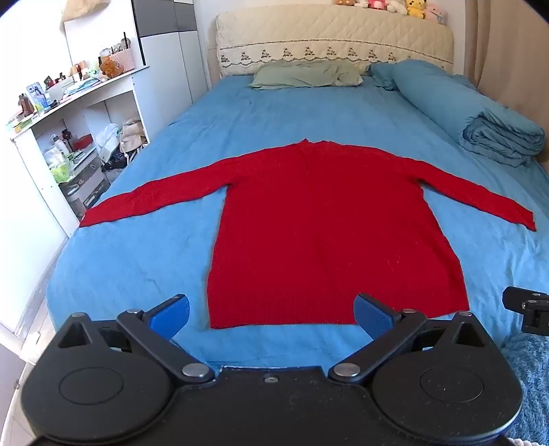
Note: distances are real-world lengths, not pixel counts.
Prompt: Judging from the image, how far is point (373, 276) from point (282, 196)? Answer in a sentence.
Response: The distance of point (373, 276) from point (282, 196) is about 24.5 cm.

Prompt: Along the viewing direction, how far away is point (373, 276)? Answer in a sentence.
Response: The camera depth at point (373, 276) is 35.8 cm.

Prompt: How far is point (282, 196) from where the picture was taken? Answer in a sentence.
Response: The camera depth at point (282, 196) is 50.9 cm.

